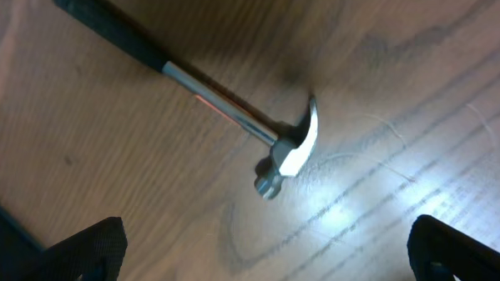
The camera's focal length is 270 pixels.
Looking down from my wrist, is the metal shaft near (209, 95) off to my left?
Yes
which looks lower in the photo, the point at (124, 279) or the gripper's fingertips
The point at (124, 279)
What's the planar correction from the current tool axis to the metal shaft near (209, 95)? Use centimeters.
2.7cm left; 2.8cm up
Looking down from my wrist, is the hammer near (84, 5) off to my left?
Yes
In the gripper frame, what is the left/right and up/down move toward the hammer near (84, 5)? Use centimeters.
10.0cm left; 7.9cm up
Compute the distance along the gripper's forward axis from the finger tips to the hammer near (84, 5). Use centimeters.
Roughly 10.6cm
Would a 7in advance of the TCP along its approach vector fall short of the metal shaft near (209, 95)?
No
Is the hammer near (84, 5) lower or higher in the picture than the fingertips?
Higher
